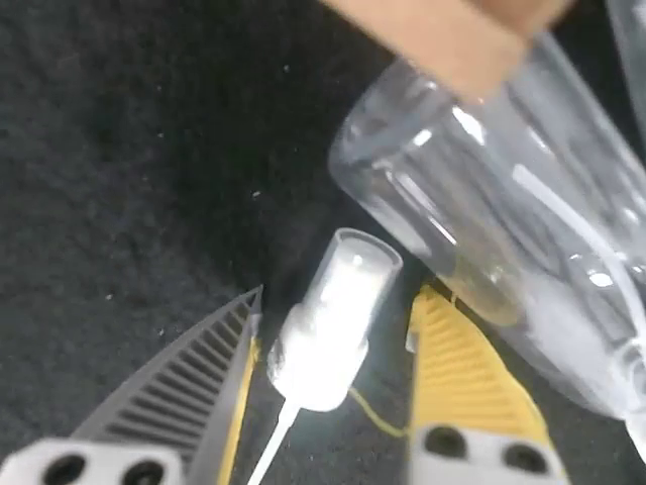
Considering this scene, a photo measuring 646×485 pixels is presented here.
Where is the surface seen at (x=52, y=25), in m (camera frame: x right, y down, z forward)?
(-0.059, -0.048, 0.104)

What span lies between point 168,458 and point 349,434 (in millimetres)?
93

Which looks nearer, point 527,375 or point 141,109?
point 141,109

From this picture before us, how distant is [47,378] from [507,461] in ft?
0.441

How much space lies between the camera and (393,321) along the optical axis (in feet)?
0.444

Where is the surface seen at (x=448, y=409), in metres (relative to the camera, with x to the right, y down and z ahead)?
(0.026, 0.033, 0.087)

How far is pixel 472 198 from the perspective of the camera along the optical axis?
11.4 centimetres

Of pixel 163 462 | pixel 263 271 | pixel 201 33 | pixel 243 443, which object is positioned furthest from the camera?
pixel 243 443

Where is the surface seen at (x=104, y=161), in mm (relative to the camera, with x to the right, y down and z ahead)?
(-52, -19, 116)

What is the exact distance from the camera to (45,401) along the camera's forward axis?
0.148 meters

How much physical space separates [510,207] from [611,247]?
3.0 centimetres

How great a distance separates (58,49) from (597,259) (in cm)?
14.2

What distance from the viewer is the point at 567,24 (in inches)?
3.94

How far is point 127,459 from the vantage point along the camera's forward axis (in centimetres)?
7.0

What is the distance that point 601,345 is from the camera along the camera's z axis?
0.129 m

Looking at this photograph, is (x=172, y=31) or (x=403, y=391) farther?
(x=403, y=391)

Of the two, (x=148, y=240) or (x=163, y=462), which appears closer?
(x=163, y=462)

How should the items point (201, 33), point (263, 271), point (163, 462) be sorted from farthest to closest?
point (263, 271)
point (201, 33)
point (163, 462)

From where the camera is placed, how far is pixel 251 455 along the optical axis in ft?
0.515

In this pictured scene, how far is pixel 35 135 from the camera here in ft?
0.374

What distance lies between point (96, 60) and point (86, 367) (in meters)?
0.090

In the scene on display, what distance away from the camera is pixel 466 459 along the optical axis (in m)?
0.074

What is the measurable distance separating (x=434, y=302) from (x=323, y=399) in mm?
40
